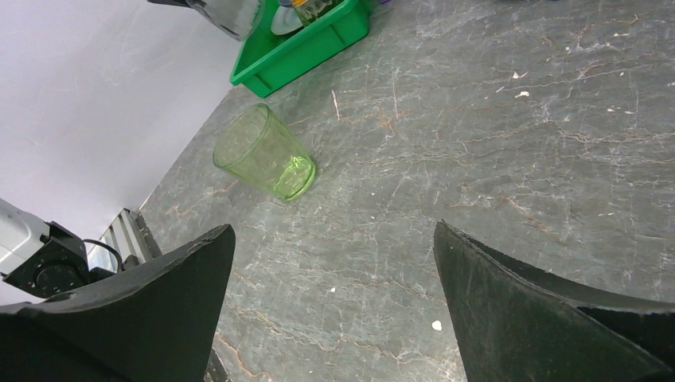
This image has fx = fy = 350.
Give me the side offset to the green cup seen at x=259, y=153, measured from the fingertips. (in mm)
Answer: left by 73 millimetres
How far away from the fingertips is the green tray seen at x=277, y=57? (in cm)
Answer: approximately 43.4 centimetres
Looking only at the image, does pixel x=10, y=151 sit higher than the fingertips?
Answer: yes
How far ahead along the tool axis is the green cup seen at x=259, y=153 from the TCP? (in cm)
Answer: approximately 16.1 centimetres
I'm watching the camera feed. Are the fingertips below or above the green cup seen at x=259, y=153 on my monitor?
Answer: below
